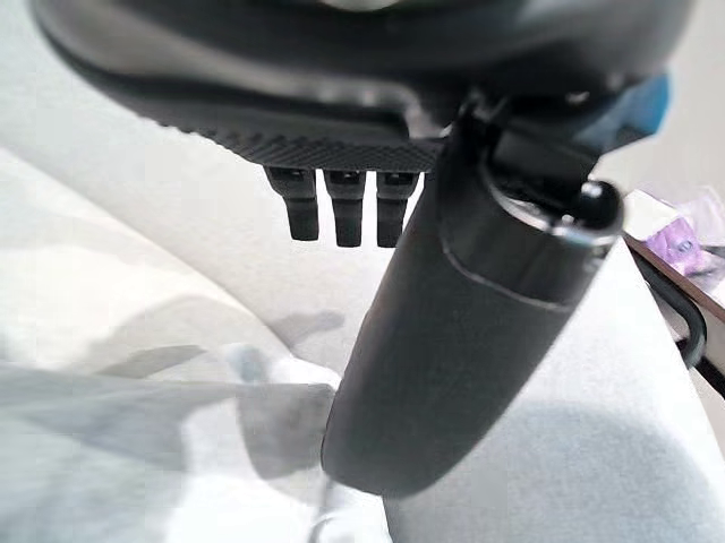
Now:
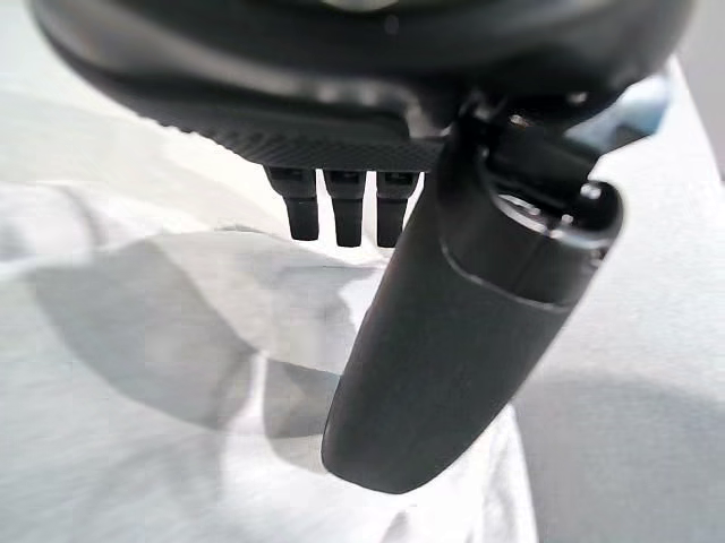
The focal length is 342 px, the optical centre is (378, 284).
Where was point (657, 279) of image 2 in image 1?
hidden
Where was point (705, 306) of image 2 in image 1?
[599, 345]
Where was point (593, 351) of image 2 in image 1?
hidden
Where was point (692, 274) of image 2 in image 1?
[583, 313]
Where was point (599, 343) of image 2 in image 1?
hidden
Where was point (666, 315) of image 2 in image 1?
[565, 359]
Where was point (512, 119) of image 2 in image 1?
on the gripper
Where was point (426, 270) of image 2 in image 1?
on the gripper
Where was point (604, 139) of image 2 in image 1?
on the gripper
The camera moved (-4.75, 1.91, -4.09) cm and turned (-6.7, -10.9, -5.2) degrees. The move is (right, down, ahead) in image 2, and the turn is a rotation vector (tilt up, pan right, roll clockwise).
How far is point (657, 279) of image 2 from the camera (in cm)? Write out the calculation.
In image 1: hidden, so can't triangulate
Depth by eye ≈ 29.8 cm
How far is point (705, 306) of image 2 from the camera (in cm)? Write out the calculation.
In image 1: (599, 345)
Lens distortion: small
With the camera's turn undone = (599, 345) rotated by (6.7, 10.9, 5.2) degrees = (694, 336)
Disparity in y = 336 − 306 = 30 px
Pixels from centre = 336 − 284 = 52 px
Depth = (focal length × move down − pixels from centre × move ahead) ÷ disparity = (342 × 1.91 − 52 × (-4.09)) ÷ 30 = (653.22 − (-212.68)) ÷ 30 = 865.9 ÷ 30 = 28.9 cm
